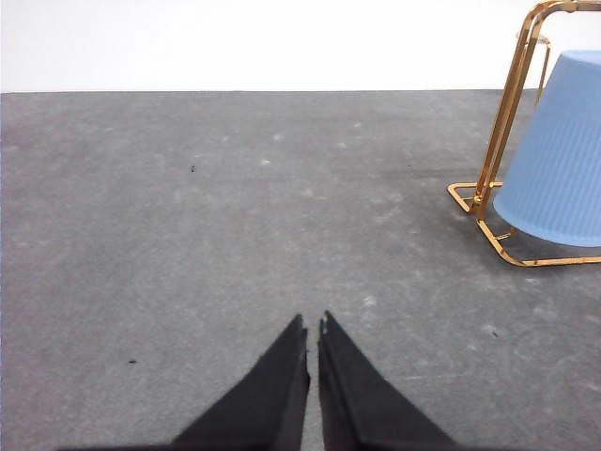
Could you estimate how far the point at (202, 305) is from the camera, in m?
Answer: 0.288 m
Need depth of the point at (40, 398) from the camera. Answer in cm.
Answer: 22.6 cm
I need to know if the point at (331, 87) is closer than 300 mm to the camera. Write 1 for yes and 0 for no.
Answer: 0
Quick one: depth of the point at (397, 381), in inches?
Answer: 9.5 in
